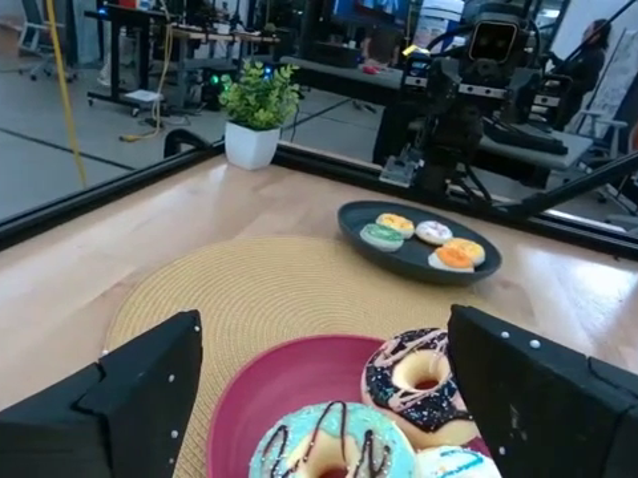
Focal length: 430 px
Can you tell how far the plate at pixel 250,397 is from the camera in cm?
Answer: 26.5 cm
Could you estimate how far the point at 384,105 is from the camera in cm?
Answer: 112.3 cm
Depth of the point at 177,114 from the viewer in cm?
Answer: 386.0 cm
does the point at 311,398 sit closer to the lens than the point at 592,375 does
Answer: no
